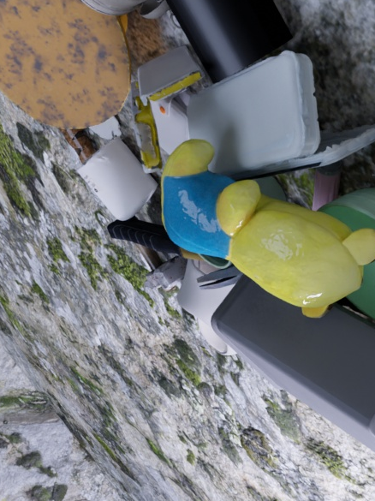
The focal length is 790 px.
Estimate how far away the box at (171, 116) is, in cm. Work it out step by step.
Edge pixels: (150, 60), (159, 169)
Real size across the view ~ 11.1 cm
Size in the image = sqrt((159 - 150)**2 + (169 - 60)**2) = 109 px
Distance = focal length * real size / size in the image = 790 * 11.1 / 109 = 80.4 cm
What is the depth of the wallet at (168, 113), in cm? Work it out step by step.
Edge pixels: (145, 97), (167, 155)
Real size across the view ~ 7.7 cm
Size in the image = sqrt((167 - 145)**2 + (155 - 97)**2) = 62 px
Distance = focal length * real size / size in the image = 790 * 7.7 / 62 = 98.1 cm
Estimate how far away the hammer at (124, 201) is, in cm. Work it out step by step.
Edge pixels: (81, 129), (173, 287)
Real size across the view ~ 28.3 cm
Size in the image = sqrt((173 - 81)**2 + (287 - 129)**2) = 183 px
Distance = focal length * real size / size in the image = 790 * 28.3 / 183 = 122.2 cm
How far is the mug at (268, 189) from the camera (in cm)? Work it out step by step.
Edge pixels: (278, 180), (207, 263)
Real size across the view ~ 12.3 cm
Size in the image = sqrt((278 - 207)**2 + (263 - 180)**2) = 109 px
Distance = focal length * real size / size in the image = 790 * 12.3 / 109 = 89.1 cm
